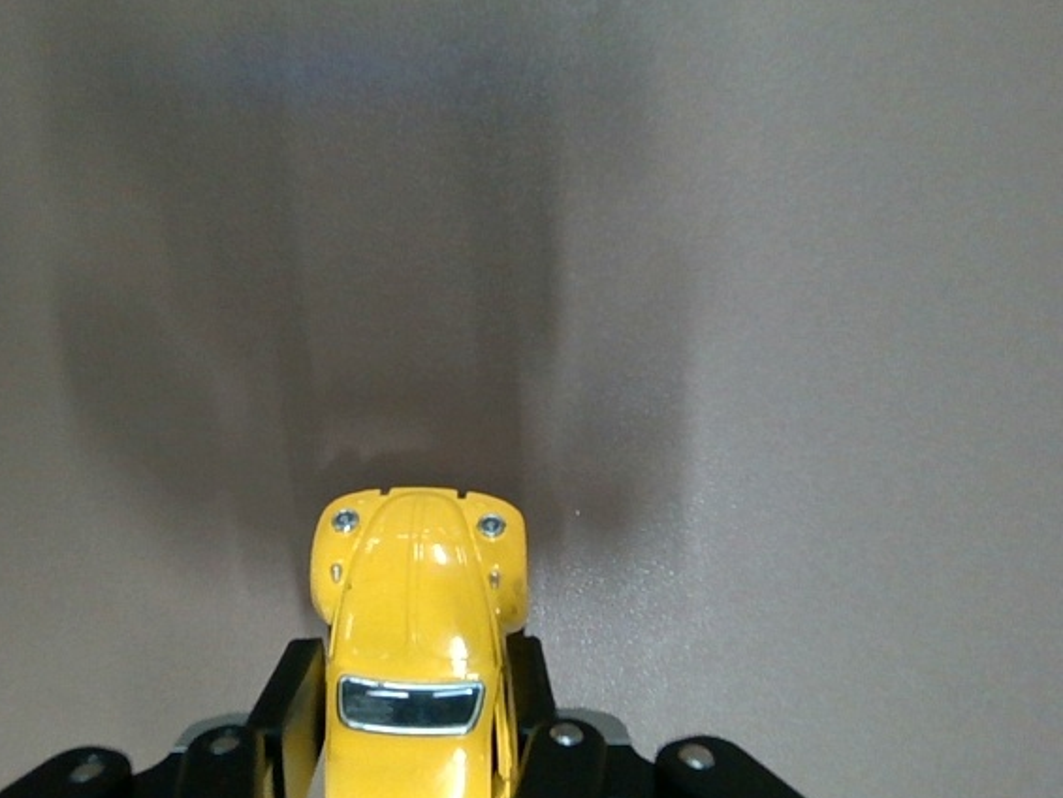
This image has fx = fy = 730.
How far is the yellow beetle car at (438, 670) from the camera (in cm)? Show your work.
Actual size ~ 3.6 cm
Edge pixels: (326, 670), (508, 670)
Apparent size = 508 - 326 = 182 px
Depth = focal length * actual size / apparent size = 730 * 3.6 / 182 = 14.4 cm
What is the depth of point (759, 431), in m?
0.160
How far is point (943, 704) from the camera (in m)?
0.168
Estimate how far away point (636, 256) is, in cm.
15.4
